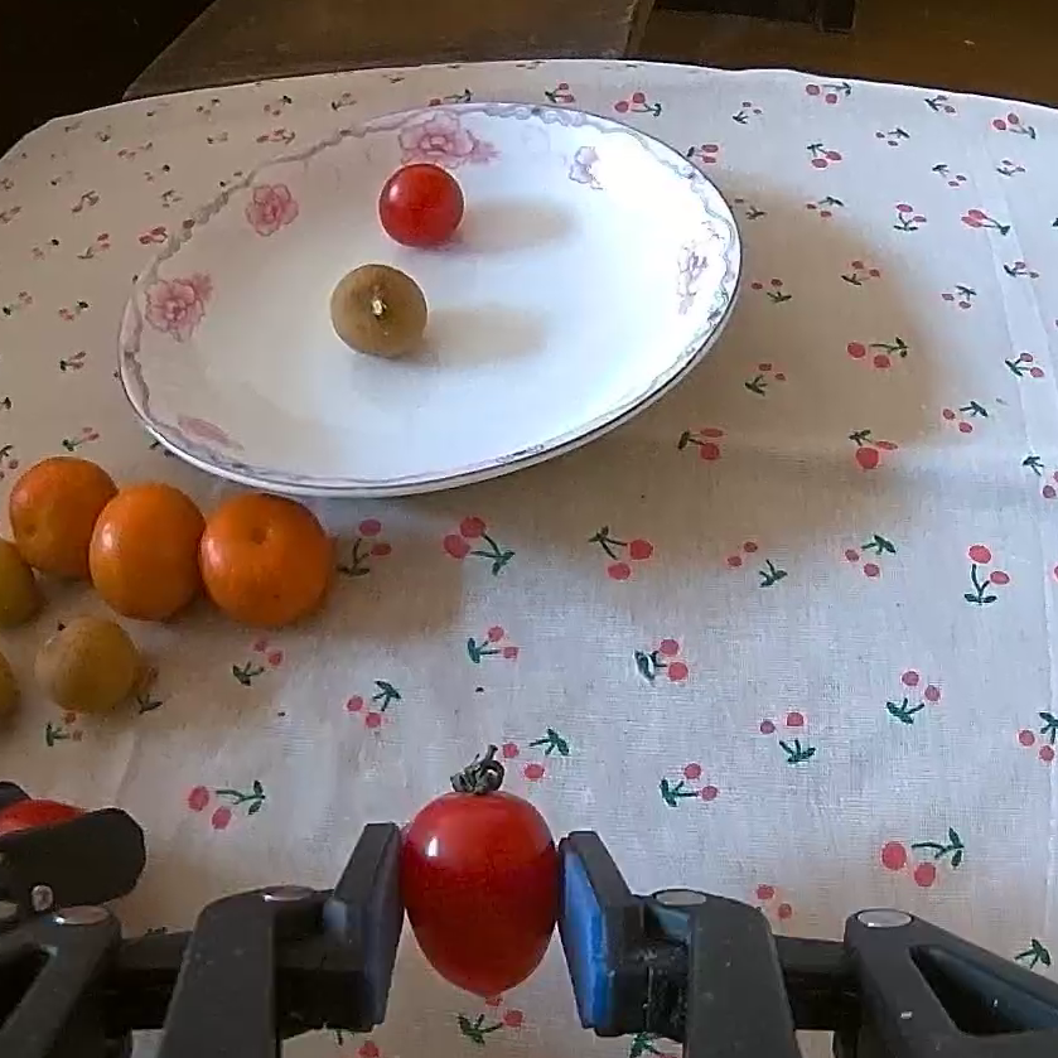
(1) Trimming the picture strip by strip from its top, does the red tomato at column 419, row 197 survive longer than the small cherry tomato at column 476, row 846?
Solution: no
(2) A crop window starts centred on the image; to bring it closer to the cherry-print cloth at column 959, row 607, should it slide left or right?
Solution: right
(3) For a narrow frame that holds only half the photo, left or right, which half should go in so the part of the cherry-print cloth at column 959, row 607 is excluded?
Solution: left
